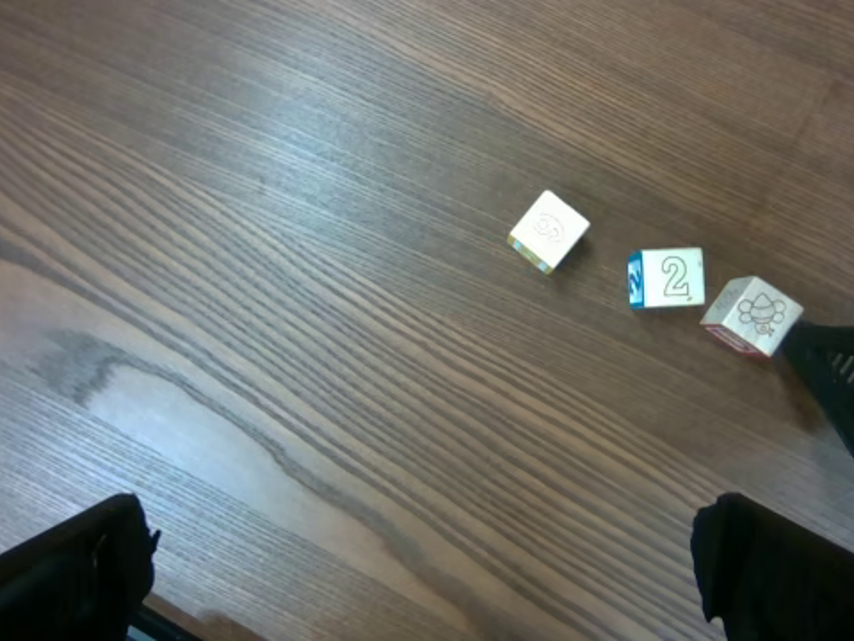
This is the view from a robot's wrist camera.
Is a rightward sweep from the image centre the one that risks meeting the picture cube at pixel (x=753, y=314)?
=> Yes
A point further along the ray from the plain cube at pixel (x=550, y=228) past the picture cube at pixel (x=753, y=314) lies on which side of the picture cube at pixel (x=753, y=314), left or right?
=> Right
